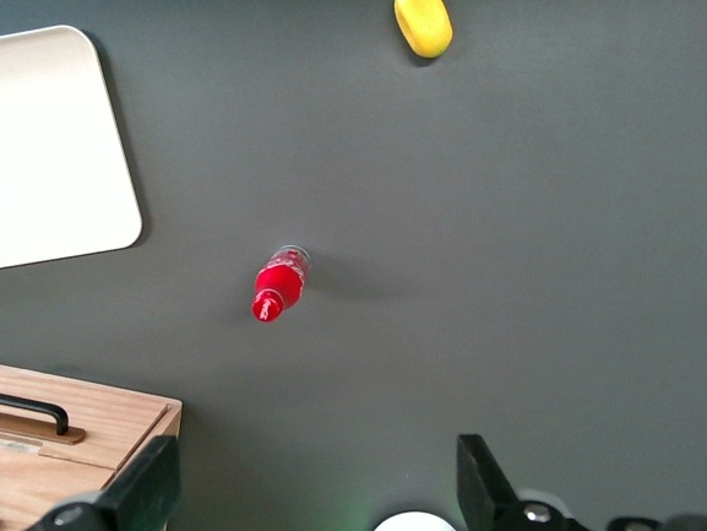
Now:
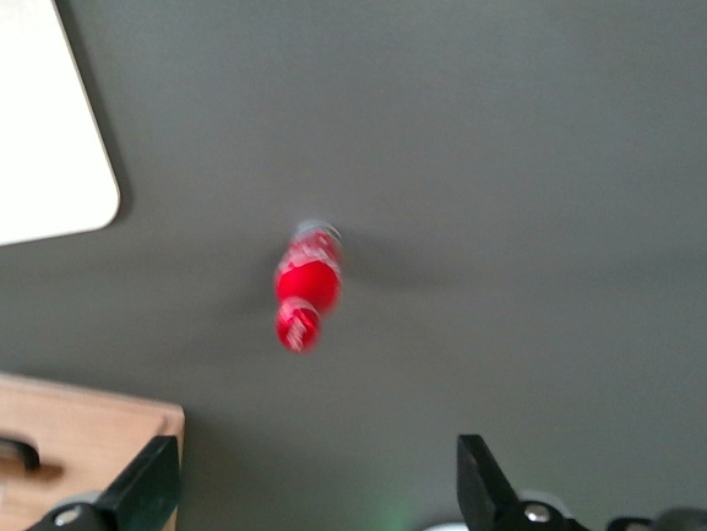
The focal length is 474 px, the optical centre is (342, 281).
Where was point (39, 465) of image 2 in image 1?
[68, 430]
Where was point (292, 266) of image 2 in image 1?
[267, 272]
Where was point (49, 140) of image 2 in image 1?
[93, 181]
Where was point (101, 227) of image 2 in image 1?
[126, 246]
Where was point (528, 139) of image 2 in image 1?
[450, 183]
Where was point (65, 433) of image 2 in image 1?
[86, 412]
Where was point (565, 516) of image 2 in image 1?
on the gripper
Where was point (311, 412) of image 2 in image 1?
[287, 404]
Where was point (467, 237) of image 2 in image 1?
[408, 258]
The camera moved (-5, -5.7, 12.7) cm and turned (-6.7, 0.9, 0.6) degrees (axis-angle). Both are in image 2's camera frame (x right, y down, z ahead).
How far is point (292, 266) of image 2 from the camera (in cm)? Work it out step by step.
In image 1: (267, 272)
Lens distortion: small
Without the rotation = (267, 272) rotated by (6.7, -0.9, -0.6) degrees = (258, 217)
Shift in y = 217 − 266 = -49 px
Pixels from centre = 217 − 281 = -64 px
Depth = (focal length × move down − pixels from centre × move ahead) ÷ shift = (474 × (-5.7) − (-64) × 12.7) ÷ (-49) = (-2701.8 − (-812.8)) ÷ (-49) = -1889 ÷ (-49) = 38.6 cm
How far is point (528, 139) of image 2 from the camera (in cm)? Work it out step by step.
In image 1: (450, 183)
Lens distortion: small
Without the rotation = (450, 183) rotated by (6.7, -0.9, -0.6) degrees = (444, 123)
Shift in x = 444 − 528 = -84 px
Pixels from centre = 444 − 342 = 102 px
Depth = (focal length × move right − pixels from centre × move ahead) ÷ shift = (474 × (-5) − 102 × 12.7) ÷ (-84) = (-2370 − 1295.4) ÷ (-84) = -3665.4 ÷ (-84) = 43.6 cm
